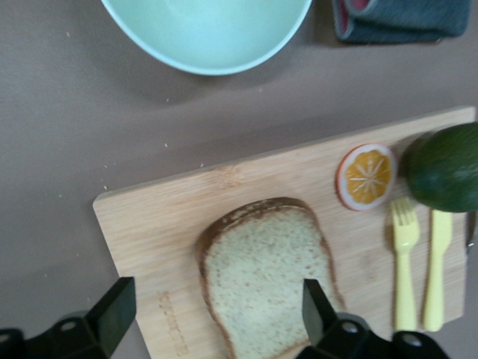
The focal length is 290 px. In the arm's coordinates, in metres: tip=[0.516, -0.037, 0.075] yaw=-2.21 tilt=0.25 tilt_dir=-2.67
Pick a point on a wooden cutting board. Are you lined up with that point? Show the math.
Wooden cutting board: at (187, 201)
Where the gripper would land: (209, 245)
Gap right in the picture ~ -0.014 m
Gap up in the picture ~ 0.031 m
Picture right, in the arm's axes = (cos(yaw), sin(yaw)) = (cos(-2.21), sin(-2.21)) = (-0.597, -0.803)
Picture up, in the arm's axes = (-sin(yaw), cos(yaw)) = (0.803, -0.597)
Move = gap right * picture right + gap up * picture up = -0.014 * (-0.597, -0.803) + 0.031 * (0.803, -0.597) = (0.033, -0.007) m
New position = tip + move = (0.516, -0.037) + (0.033, -0.007) = (0.549, -0.044) m
Distance to move = sqrt(0.033**2 + (-0.007)**2) = 0.034 m
Lined up (within 0.02 m)? 0.034 >= 0.02, so no
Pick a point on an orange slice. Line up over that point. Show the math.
Orange slice: at (365, 176)
Where the gripper would land: (209, 245)
Gap right in the picture ~ 0.134 m
Gap up in the picture ~ 0.044 m
Picture right, in the arm's axes = (cos(yaw), sin(yaw)) = (cos(-2.21), sin(-2.21)) = (-0.597, -0.803)
Picture up, in the arm's axes = (-sin(yaw), cos(yaw)) = (0.803, -0.597)
Move = gap right * picture right + gap up * picture up = 0.134 * (-0.597, -0.803) + 0.044 * (0.803, -0.597) = (-0.045, -0.134) m
New position = tip + move = (0.516, -0.037) + (-0.045, -0.134) = (0.471, -0.171) m
Distance to move = sqrt((-0.045)**2 + (-0.134)**2) = 0.141 m
Already lined up (within 0.02 m)? 0.141 >= 0.02, so no
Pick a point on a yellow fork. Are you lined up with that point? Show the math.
Yellow fork: at (403, 262)
Where the gripper would land: (209, 245)
Gap right in the picture ~ 0.188 m
Gap up in the picture ~ -0.045 m
Picture right, in the arm's axes = (cos(yaw), sin(yaw)) = (cos(-2.21), sin(-2.21)) = (-0.597, -0.803)
Picture up, in the arm's axes = (-sin(yaw), cos(yaw)) = (0.803, -0.597)
Move = gap right * picture right + gap up * picture up = 0.188 * (-0.597, -0.803) + (-0.045) * (0.803, -0.597) = (-0.148, -0.124) m
New position = tip + move = (0.516, -0.037) + (-0.148, -0.124) = (0.368, -0.161) m
Distance to move = sqrt((-0.148)**2 + (-0.124)**2) = 0.193 m
Lined up (within 0.02 m)? 0.193 >= 0.02, so no
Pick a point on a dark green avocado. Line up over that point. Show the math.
Dark green avocado: at (445, 166)
Where the gripper would land: (209, 245)
Gap right in the picture ~ 0.169 m
Gap up in the picture ~ 0.058 m
Picture right, in the arm's axes = (cos(yaw), sin(yaw)) = (cos(-2.21), sin(-2.21)) = (-0.597, -0.803)
Picture up, in the arm's axes = (-sin(yaw), cos(yaw)) = (0.803, -0.597)
Move = gap right * picture right + gap up * picture up = 0.169 * (-0.597, -0.803) + 0.058 * (0.803, -0.597) = (-0.054, -0.170) m
New position = tip + move = (0.516, -0.037) + (-0.054, -0.170) = (0.462, -0.207) m
Distance to move = sqrt((-0.054)**2 + (-0.170)**2) = 0.178 m
Already lined up (within 0.02 m)? 0.178 >= 0.02, so no
